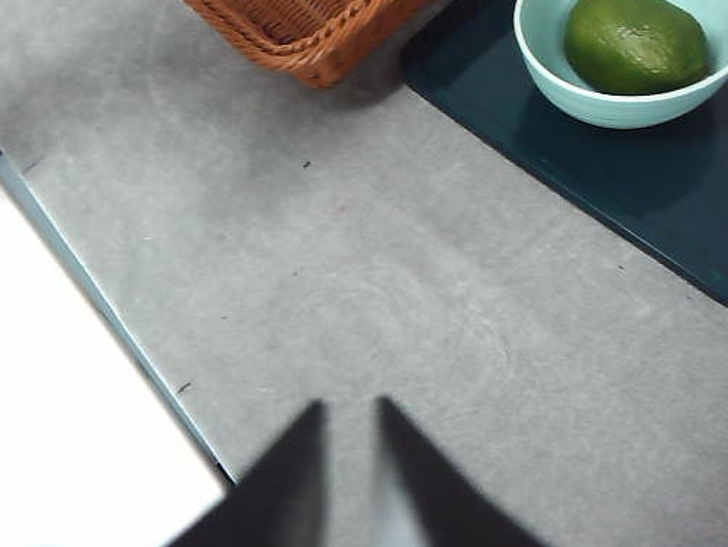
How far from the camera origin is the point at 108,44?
0.512m

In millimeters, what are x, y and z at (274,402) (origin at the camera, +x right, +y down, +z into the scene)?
(-49, 71, 358)

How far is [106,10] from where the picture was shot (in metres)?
0.528

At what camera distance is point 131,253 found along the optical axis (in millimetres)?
422

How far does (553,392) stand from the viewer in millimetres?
329

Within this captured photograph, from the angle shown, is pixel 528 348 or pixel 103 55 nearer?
pixel 528 348

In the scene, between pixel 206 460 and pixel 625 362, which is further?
pixel 206 460

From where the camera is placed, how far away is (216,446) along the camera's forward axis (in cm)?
35.5

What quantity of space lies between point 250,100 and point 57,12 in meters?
0.222

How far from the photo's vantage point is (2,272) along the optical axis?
17.26 inches

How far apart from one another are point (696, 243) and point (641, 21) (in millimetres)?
118

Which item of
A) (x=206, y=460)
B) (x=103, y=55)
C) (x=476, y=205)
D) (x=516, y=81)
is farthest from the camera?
(x=103, y=55)

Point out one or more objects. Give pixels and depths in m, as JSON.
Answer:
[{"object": "teal bowl", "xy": [541, 54], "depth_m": 0.375}, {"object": "black tray", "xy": [683, 206], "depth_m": 0.349}, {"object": "dark olive-green avocado", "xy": [634, 38], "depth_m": 0.341}]

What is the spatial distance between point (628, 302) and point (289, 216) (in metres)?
0.200

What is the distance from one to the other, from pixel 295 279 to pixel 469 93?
0.160 meters

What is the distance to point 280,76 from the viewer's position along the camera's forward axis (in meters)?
0.456

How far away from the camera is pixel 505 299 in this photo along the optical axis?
13.93 inches

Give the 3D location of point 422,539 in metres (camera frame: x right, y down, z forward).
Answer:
(0.007, 0.031, 0.078)
